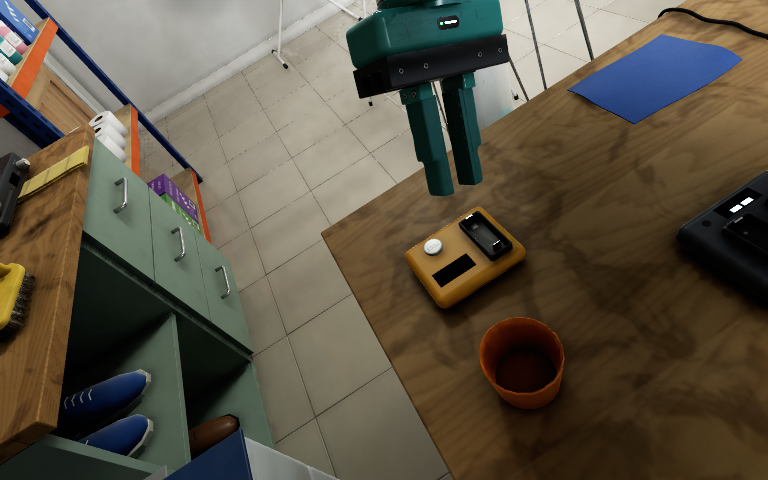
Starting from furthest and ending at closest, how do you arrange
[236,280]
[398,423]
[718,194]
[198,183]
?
[198,183]
[236,280]
[398,423]
[718,194]

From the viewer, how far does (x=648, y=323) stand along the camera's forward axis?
0.38m

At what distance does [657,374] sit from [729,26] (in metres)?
0.51

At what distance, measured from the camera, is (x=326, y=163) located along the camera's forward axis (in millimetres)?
2073

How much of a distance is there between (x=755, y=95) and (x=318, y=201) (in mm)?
1603

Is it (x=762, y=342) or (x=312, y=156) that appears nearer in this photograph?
(x=762, y=342)

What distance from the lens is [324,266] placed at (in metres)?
1.65

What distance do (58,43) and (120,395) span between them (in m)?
2.78

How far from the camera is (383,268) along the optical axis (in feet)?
1.70

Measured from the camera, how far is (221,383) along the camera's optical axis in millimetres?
1344

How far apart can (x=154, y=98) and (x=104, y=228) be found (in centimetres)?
254.6

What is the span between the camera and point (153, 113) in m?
3.13

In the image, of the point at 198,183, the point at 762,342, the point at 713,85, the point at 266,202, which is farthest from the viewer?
the point at 198,183

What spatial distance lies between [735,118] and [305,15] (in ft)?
10.74

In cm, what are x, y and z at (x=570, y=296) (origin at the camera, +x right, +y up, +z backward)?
(18.3, -5.6, -41.5)

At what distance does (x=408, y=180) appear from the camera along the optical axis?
0.60 meters

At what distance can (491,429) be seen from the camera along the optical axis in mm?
367

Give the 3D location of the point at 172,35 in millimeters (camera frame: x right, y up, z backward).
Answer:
(-1455, 1406, -2900)

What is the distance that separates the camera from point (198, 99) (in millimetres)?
3161

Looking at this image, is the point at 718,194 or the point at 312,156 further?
the point at 312,156

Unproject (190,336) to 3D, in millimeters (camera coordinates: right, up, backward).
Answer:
(-542, -270, -1182)

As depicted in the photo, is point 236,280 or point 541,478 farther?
point 236,280

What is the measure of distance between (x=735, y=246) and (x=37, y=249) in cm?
108.8
